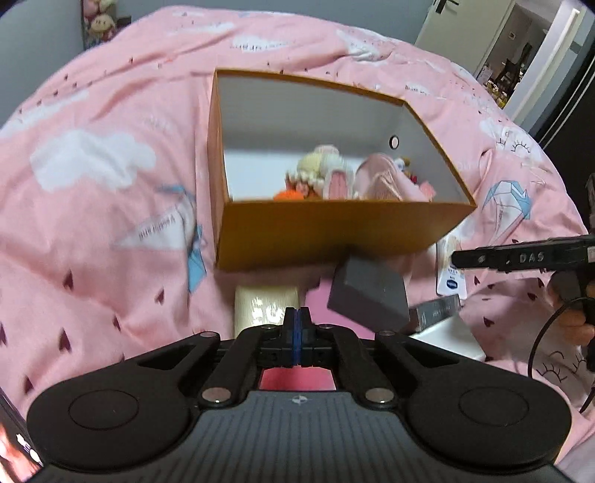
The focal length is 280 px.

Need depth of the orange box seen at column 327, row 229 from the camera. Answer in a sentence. Its depth is about 0.251 meters.
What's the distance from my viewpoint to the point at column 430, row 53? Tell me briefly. Somewhere near 1.109 meters.
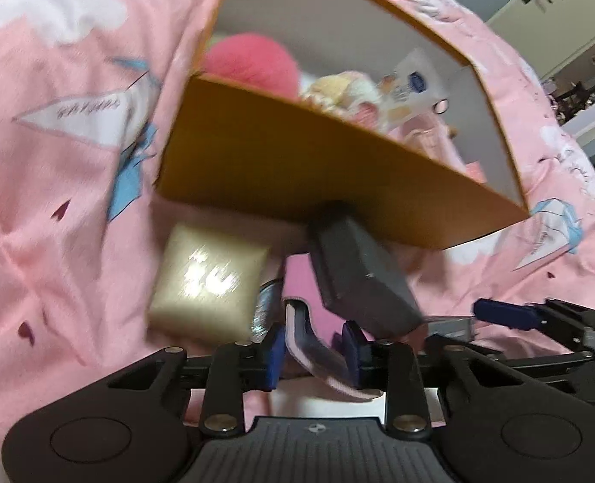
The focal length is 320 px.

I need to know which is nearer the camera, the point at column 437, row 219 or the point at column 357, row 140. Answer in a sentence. It's the point at column 357, row 140.
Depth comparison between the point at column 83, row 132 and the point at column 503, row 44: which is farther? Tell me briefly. Farther: the point at column 503, row 44
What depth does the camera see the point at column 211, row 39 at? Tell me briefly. Maybe 0.266 meters.
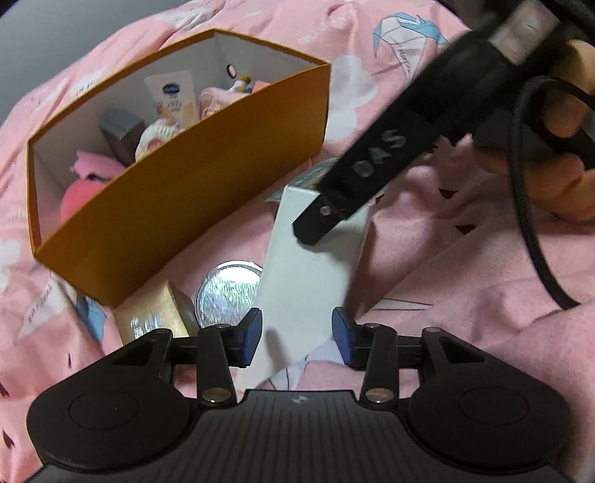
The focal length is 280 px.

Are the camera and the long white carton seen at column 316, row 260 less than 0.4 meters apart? Yes
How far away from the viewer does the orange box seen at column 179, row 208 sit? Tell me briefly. 0.210 meters, roughly.
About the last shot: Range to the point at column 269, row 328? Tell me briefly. Roughly 0.173 meters from the viewpoint.
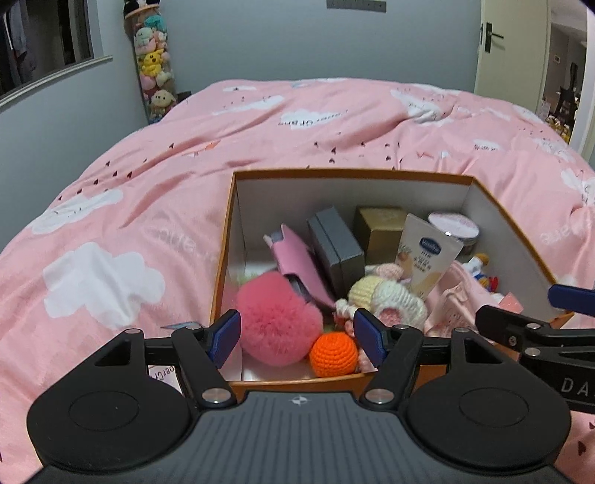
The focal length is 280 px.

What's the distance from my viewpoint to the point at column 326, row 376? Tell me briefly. Close to 0.204 meters.
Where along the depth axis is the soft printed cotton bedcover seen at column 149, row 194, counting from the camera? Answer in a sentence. It's 0.353 meters away.
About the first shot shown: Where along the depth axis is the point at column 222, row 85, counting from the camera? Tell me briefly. Looks like 0.293 meters.
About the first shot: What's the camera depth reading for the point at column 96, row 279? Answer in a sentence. The point at column 96, row 279 sits about 0.177 meters away.
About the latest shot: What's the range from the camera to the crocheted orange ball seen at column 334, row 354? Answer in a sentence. The depth is 0.205 meters.
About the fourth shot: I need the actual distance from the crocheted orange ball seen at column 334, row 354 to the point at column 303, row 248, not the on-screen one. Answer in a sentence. My estimate is 0.114 meters.
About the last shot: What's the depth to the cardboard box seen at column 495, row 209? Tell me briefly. Roughly 0.257 meters.
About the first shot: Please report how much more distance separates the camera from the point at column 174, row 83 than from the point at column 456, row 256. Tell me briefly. Looks like 0.115 meters.
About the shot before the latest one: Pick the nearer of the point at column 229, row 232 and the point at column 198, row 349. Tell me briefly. the point at column 198, row 349
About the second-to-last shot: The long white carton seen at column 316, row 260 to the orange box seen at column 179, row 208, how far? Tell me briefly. 0.123 meters
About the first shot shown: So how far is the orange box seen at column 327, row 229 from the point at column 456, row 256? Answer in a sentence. I get 0.122 meters.
